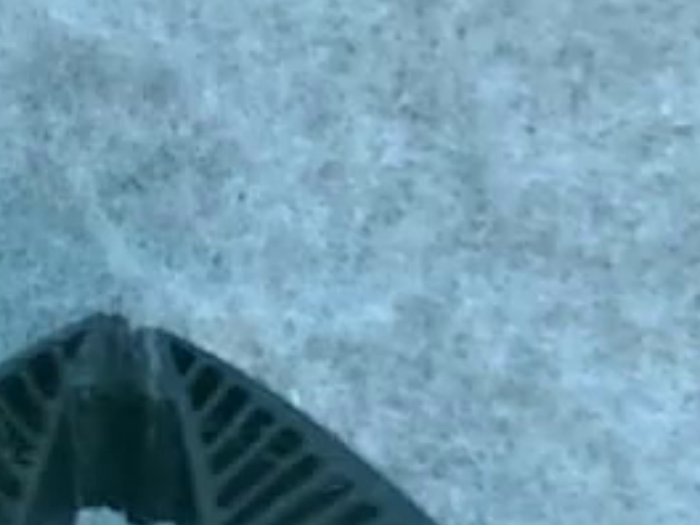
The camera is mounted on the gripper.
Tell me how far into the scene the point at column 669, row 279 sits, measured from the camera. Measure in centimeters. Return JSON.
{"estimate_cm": 14.0}
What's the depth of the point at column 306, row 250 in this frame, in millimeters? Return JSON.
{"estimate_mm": 138}
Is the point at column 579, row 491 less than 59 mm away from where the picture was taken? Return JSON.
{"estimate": false}
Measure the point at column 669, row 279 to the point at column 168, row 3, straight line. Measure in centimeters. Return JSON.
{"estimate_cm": 6.5}
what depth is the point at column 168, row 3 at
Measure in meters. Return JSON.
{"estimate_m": 0.137}
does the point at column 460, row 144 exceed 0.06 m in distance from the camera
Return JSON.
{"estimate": true}
